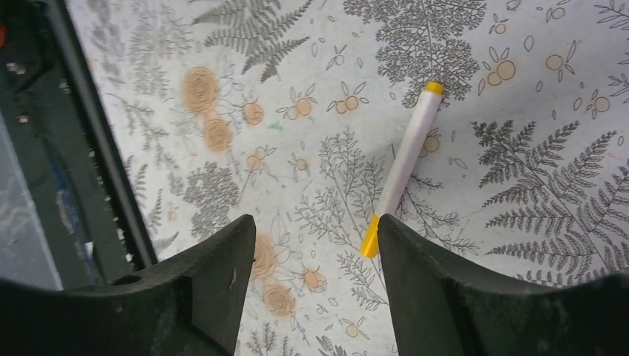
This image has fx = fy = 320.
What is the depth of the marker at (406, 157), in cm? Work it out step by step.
Physical size ≈ 12.2 cm
Opposite edges: (368, 256), (436, 82)
Size in the image = √((436 − 368)² + (256 − 82)²) = 187 px
Distance from the camera = focal length × physical size / size in the image = 320 × 12.2 / 187 = 20.9 cm
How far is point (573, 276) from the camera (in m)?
0.187
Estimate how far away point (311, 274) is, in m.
0.251
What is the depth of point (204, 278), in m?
0.083
